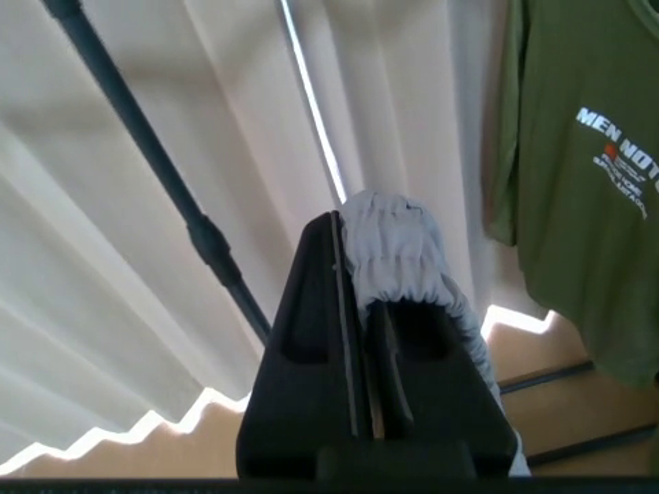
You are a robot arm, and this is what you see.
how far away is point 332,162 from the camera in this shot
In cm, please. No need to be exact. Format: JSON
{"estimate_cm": 70}
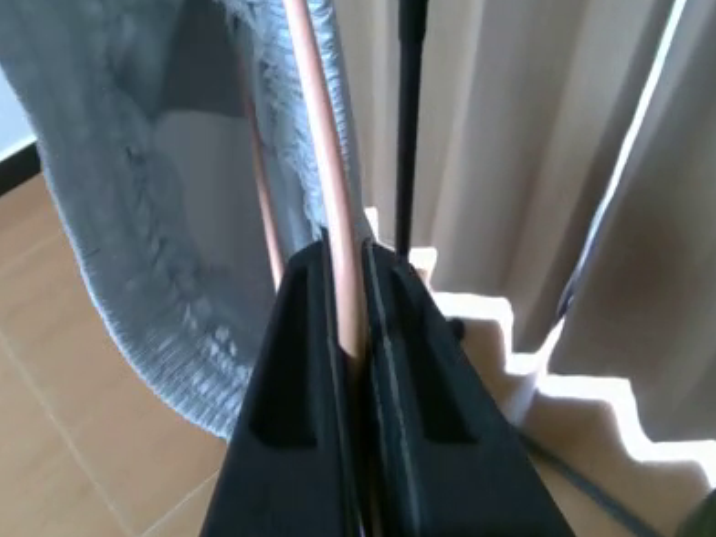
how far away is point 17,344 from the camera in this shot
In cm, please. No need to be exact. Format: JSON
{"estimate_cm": 125}
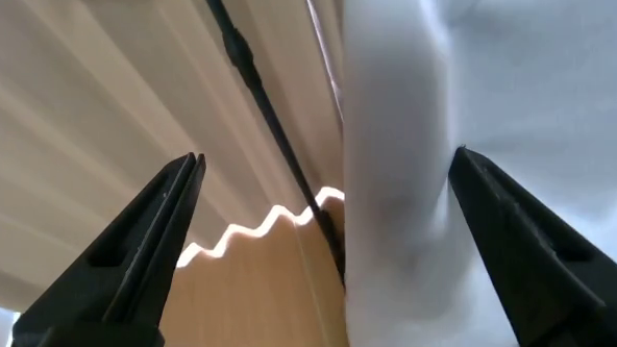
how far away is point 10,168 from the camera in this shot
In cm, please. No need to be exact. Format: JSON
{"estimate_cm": 80}
